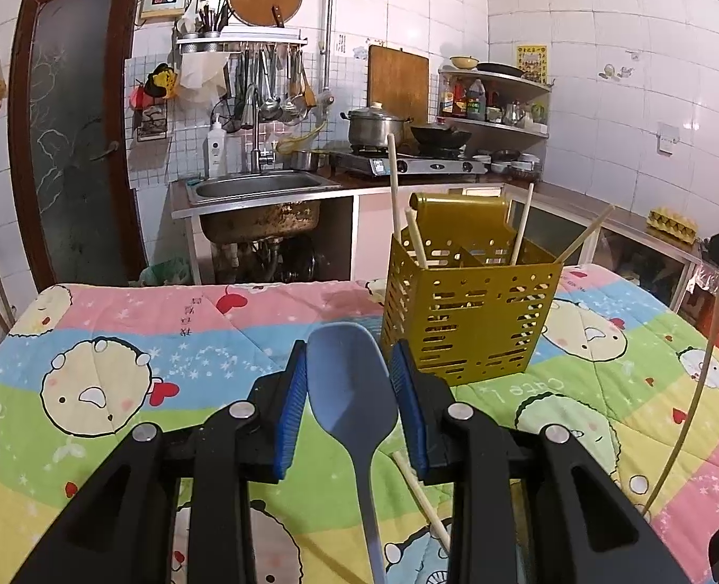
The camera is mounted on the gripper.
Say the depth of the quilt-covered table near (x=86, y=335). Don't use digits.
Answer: Twelve inches
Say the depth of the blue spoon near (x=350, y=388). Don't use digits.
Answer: Four inches
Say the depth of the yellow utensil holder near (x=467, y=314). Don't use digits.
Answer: Ten inches
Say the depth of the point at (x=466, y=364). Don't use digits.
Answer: Eleven inches
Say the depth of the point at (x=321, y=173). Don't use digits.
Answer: Fifty-two inches
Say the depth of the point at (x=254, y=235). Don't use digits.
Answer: Forty-two inches
